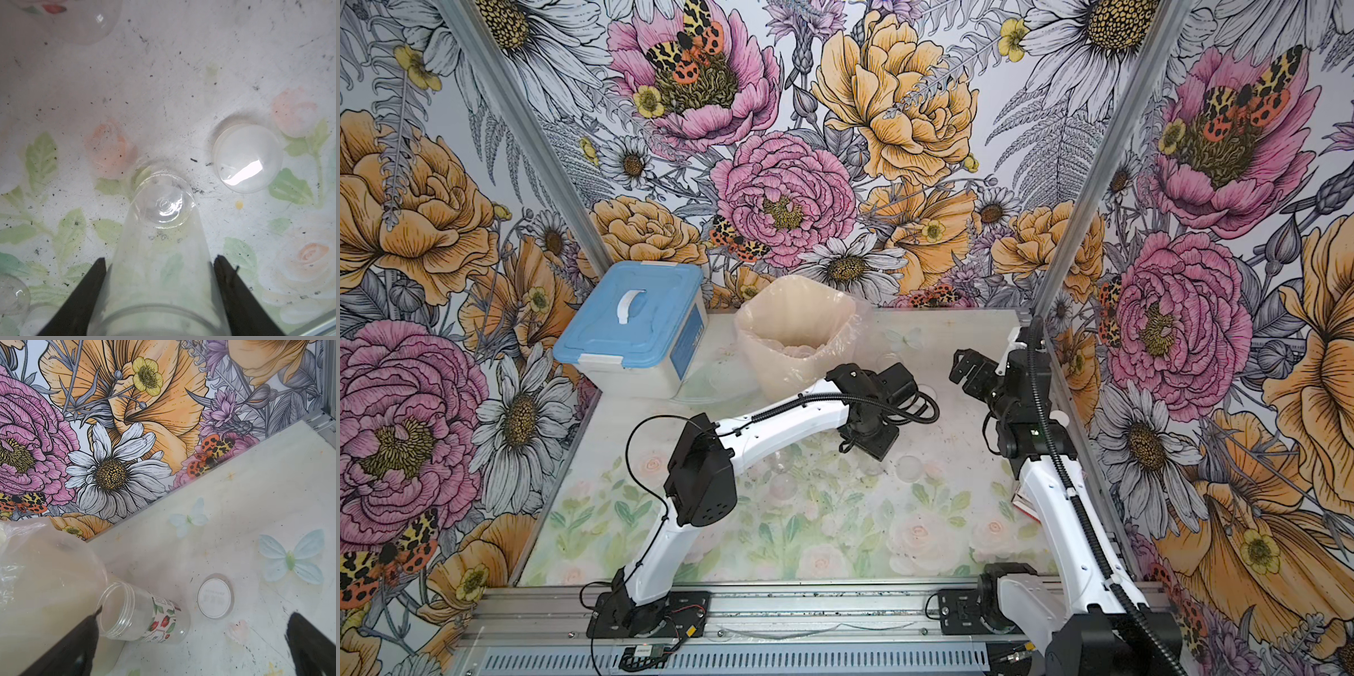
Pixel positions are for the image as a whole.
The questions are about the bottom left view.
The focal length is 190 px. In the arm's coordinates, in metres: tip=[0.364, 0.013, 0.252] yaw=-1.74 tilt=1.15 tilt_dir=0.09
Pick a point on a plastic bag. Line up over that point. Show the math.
Plastic bag: pixel (15, 587)
Going straight down, the gripper lands at: (276, 647)
Offset right in the picture ≈ -0.227 m
Offset up in the picture ≈ 0.045 m
Picture right, in the arm's axes = (cos(yaw), sin(yaw)) = (cos(-1.74), sin(-1.74)) = (-0.168, -0.986)
Picture up, in the arm's axes = (-sin(yaw), cos(yaw)) = (0.986, -0.168)
Move = offset right × picture right + offset up × picture up = -0.227 × (-0.168, -0.986) + 0.045 × (0.986, -0.168) = (0.083, 0.216) m
Goal = tip + move = (0.364, 0.013) + (0.083, 0.216) = (0.447, 0.229) m
Length of the move = √(0.083² + 0.216²) = 0.231 m
Lined up to begin with (within 0.02 m)? 0.231 ≥ 0.02, so no
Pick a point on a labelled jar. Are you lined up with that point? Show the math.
Labelled jar: pixel (142, 616)
Going straight down, the gripper lands at: (276, 647)
Offset right in the picture ≈ -0.139 m
Offset up in the picture ≈ 0.028 m
Picture right, in the arm's axes = (cos(yaw), sin(yaw)) = (cos(-1.74), sin(-1.74)) = (-0.168, -0.986)
Picture up, in the arm's axes = (-sin(yaw), cos(yaw)) = (0.986, -0.168)
Move = offset right × picture right + offset up × picture up = -0.139 × (-0.168, -0.986) + 0.028 × (0.986, -0.168) = (0.051, 0.132) m
Goal = tip + move = (0.364, 0.013) + (0.051, 0.132) = (0.415, 0.145) m
Length of the move = √(0.051² + 0.132²) = 0.142 m
Lined up (within 0.02 m)? 0.142 ≥ 0.02, so no
